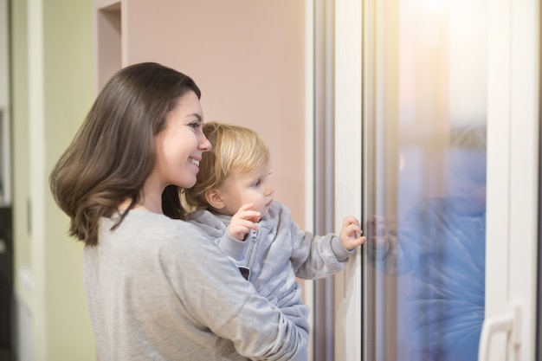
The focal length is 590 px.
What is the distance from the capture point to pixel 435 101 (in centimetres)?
142

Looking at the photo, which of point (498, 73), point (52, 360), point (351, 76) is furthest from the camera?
point (52, 360)

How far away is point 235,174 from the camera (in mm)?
1460

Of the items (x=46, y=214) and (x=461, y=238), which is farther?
(x=46, y=214)

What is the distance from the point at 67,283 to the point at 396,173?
1.15 meters

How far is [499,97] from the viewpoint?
1256 mm

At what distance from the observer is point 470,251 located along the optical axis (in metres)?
1.34

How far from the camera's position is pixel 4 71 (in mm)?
1916

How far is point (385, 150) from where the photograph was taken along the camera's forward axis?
1566 millimetres

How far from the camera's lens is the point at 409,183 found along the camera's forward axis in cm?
150

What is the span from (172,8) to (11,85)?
1.98 feet

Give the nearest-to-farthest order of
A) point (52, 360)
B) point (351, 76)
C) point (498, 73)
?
point (498, 73) → point (351, 76) → point (52, 360)

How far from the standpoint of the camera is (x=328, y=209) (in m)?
1.76

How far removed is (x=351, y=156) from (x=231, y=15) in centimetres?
61

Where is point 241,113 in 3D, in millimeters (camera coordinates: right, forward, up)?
(-92, 1891, 212)

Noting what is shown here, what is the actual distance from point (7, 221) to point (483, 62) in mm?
1555

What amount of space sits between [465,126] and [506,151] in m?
0.12

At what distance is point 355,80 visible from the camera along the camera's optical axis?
1.62 m

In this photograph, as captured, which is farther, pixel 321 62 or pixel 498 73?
pixel 321 62

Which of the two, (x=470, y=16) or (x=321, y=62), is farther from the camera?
(x=321, y=62)

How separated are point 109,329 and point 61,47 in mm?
1048

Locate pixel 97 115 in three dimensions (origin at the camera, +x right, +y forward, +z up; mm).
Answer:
(-379, 1300, 142)

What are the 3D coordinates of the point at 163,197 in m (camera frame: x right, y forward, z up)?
(-0.27, 1.51, -0.04)
